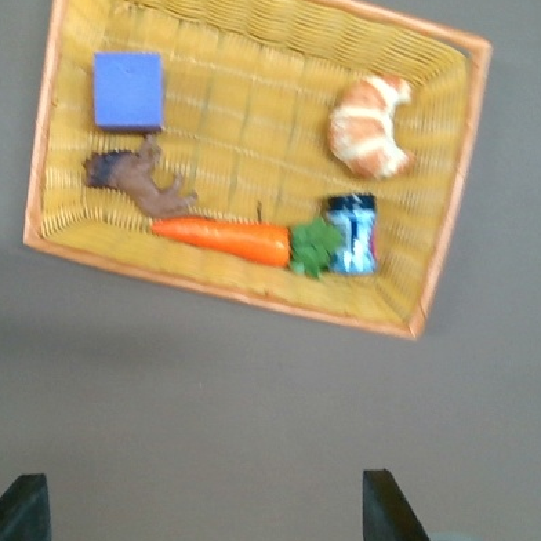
the croissant left or right of hand	right
TCP approach distance the croissant	36.6 cm
